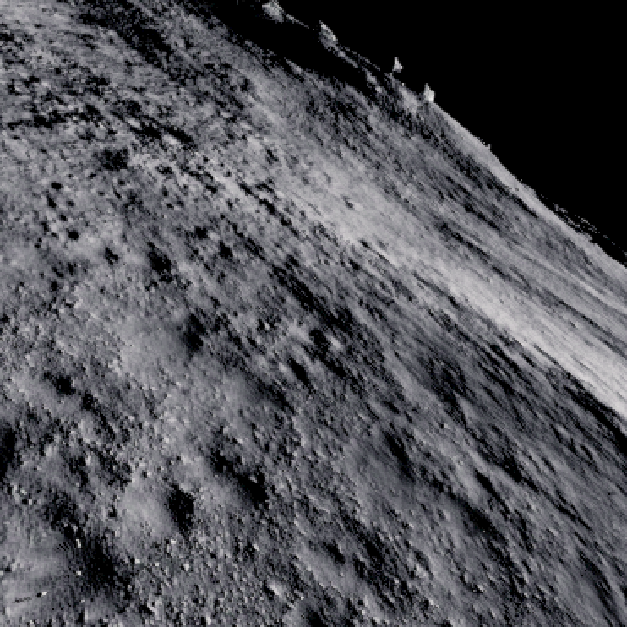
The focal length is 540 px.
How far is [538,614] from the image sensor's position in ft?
24.2

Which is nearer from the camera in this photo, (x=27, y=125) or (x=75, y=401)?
(x=75, y=401)

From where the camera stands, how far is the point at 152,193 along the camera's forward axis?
15092mm

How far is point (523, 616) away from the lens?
7238 millimetres

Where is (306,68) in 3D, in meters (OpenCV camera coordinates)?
(-0.38, -28.83, 67.11)

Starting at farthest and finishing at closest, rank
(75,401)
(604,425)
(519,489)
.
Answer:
(604,425) > (519,489) > (75,401)

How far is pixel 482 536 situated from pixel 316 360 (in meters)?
4.57

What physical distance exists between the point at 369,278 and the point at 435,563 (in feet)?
36.7

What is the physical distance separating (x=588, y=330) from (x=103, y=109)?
27047mm

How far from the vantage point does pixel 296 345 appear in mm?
11078

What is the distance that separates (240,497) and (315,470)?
4.56ft

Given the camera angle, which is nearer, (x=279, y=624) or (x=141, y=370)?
(x=279, y=624)

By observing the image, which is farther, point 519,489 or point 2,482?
point 519,489

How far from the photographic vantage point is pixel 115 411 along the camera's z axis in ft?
24.2

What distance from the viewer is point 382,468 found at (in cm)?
873

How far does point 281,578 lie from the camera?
6.23m

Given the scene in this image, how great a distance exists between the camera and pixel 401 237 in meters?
28.0

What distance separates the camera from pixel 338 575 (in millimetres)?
6584

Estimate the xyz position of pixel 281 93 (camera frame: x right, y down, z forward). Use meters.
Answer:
(-2.53, -19.36, 50.42)

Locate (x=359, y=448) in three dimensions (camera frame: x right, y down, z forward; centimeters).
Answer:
(79, 229, 892)

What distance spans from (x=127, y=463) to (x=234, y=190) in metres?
14.3

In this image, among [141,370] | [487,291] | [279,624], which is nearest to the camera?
[279,624]

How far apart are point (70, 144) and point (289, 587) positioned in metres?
13.4
